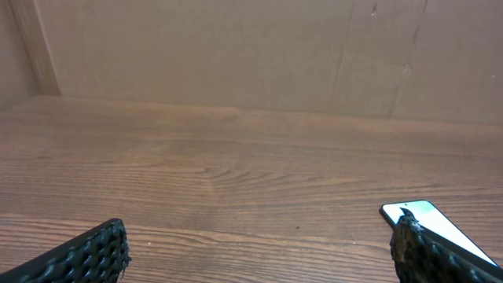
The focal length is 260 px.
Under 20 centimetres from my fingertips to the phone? No
